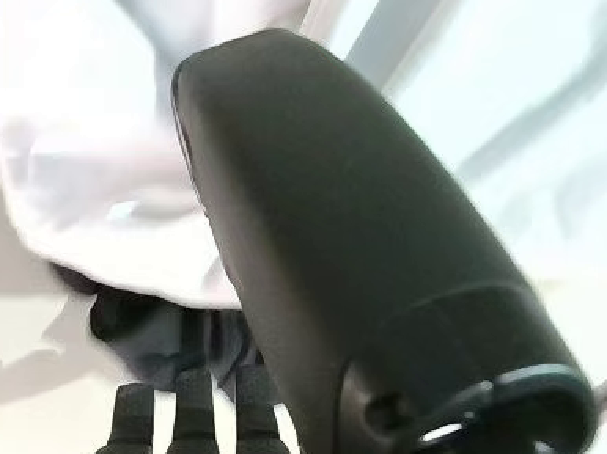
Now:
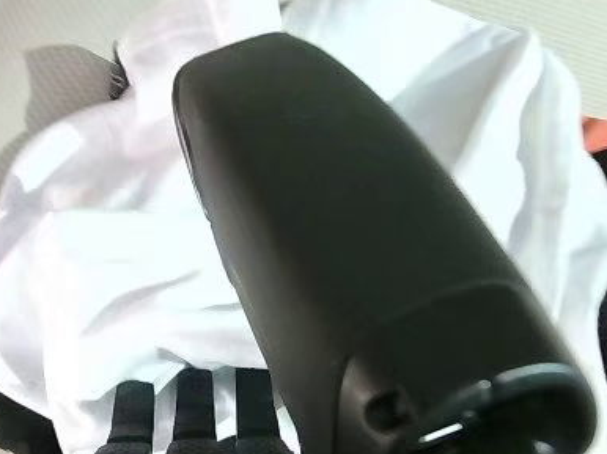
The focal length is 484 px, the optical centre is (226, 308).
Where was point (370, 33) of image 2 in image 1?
out of view
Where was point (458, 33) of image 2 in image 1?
out of view
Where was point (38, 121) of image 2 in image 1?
out of view
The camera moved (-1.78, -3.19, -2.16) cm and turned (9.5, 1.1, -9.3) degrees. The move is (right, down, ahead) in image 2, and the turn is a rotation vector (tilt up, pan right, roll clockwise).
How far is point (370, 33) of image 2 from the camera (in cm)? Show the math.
Match in image 1: out of view, so can't triangulate
Depth by eye ≈ 18.1 cm
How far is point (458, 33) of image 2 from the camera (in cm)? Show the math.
Match in image 1: out of view, so can't triangulate
Depth by eye ≈ 18.6 cm
